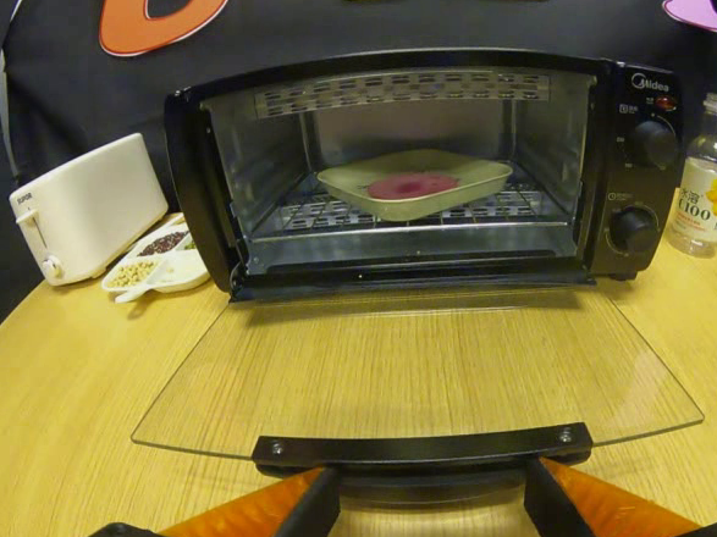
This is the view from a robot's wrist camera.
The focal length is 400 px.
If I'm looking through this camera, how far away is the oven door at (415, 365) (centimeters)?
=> ~22.4 centimetres
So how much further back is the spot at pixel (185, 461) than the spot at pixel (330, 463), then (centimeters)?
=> ~4.8 centimetres
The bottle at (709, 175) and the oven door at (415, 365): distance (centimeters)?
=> ~31.2 centimetres
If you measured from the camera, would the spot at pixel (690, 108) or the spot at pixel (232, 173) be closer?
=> the spot at pixel (232, 173)
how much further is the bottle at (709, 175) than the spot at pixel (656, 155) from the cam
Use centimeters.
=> ~4.9 centimetres
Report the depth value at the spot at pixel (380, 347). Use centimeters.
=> ~24.4 centimetres
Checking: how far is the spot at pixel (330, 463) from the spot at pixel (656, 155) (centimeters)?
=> ~26.0 centimetres
